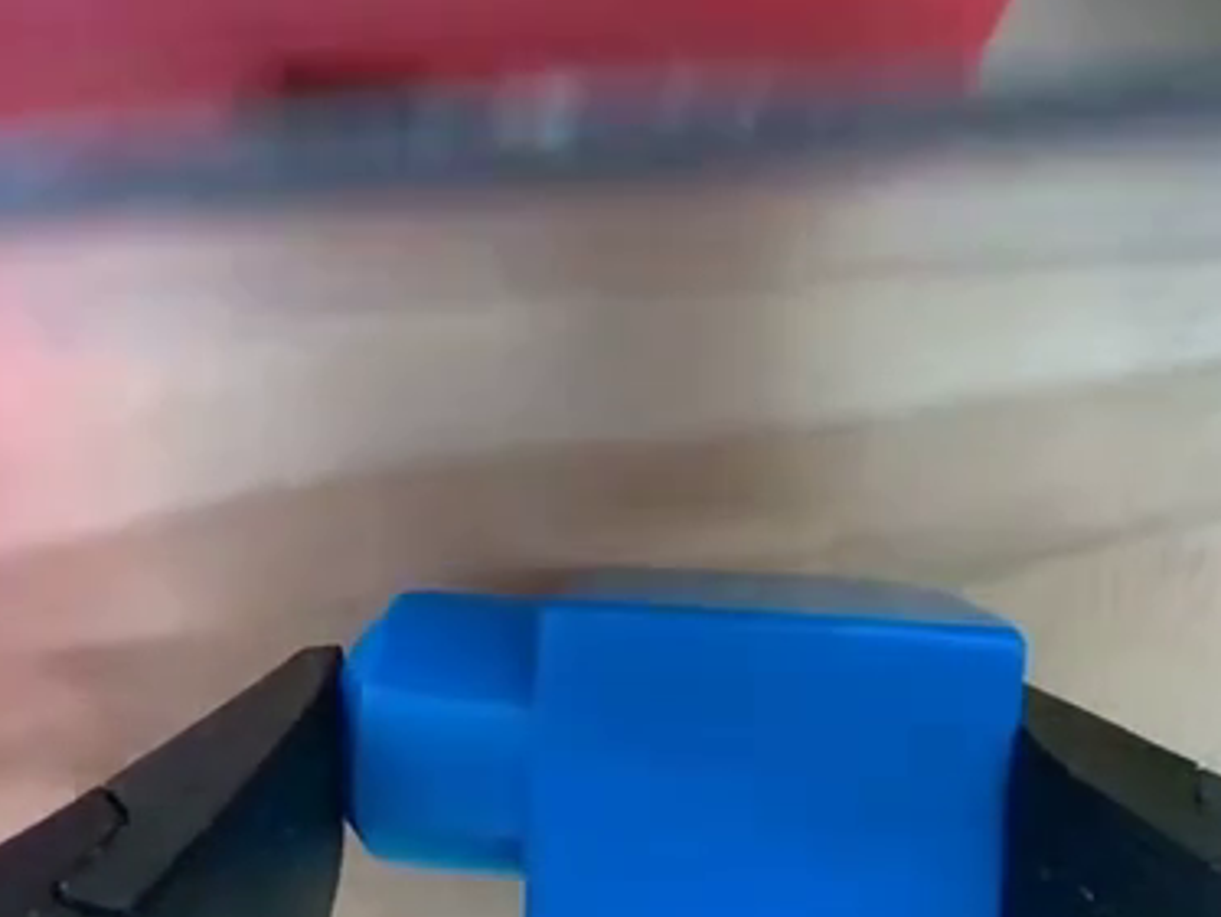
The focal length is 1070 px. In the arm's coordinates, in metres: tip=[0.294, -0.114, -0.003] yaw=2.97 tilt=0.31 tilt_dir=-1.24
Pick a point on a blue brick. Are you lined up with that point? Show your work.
Blue brick: at (700, 745)
Going straight down, the gripper lands at: (644, 708)
Error right in the image ~ 0.006 m
Error up in the image ~ 0.003 m
Image right, in the arm's axes = (cos(yaw), sin(yaw)) = (cos(2.97), sin(2.97)) = (-0.985, 0.171)
Image up, in the arm's axes = (-sin(yaw), cos(yaw)) = (-0.171, -0.985)
Move = error right * image right + error up * image up = 0.006 * (-0.985, 0.171) + 0.003 * (-0.171, -0.985) = (-0.006, -0.002) m
New position = tip + move = (0.294, -0.114) + (-0.006, -0.002) = (0.288, -0.116) m
Distance to move = sqrt((-0.006)**2 + (-0.002)**2) = 0.006 m
Lined up (within 0.02 m)? 0.006 < 0.02, so yes
